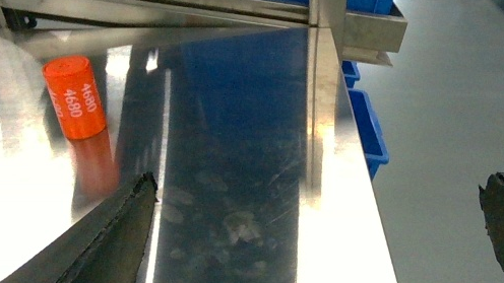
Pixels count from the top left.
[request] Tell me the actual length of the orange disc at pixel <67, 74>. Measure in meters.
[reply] It's 0.090 m long.
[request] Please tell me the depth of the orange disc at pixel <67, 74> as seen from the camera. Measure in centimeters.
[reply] Roughly 41.5 cm from the viewpoint.
